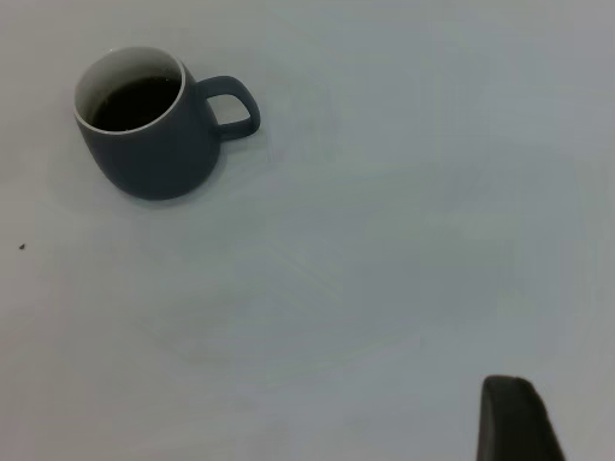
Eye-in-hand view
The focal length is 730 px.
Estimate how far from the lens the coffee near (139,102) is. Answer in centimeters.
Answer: 57.5 cm
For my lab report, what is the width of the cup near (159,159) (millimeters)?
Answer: 118 mm
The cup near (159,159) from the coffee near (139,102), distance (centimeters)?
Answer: 8.0 cm
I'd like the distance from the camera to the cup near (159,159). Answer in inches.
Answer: 20.4 in
